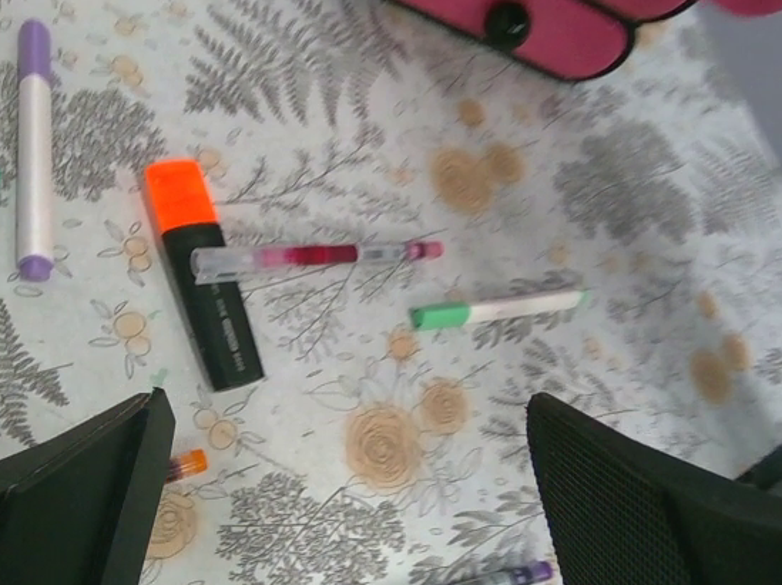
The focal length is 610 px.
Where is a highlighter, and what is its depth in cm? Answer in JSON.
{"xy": [181, 209], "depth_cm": 26.9}
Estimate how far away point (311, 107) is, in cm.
33.9
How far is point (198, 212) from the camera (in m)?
0.271
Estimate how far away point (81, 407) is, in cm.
24.0
